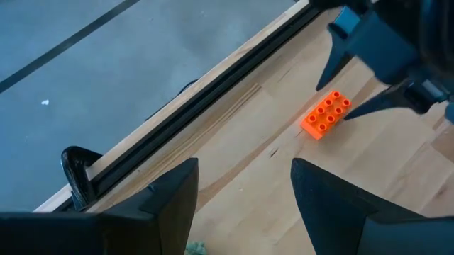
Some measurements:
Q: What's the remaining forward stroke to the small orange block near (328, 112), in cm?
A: Roughly 18.9 centimeters.
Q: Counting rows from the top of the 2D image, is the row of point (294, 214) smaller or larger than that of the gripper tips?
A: Larger.
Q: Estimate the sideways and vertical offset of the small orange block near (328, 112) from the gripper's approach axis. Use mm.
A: Right by 118 millimeters, then down by 24 millimeters.
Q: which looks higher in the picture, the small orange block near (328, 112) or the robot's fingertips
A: The small orange block near (328, 112).
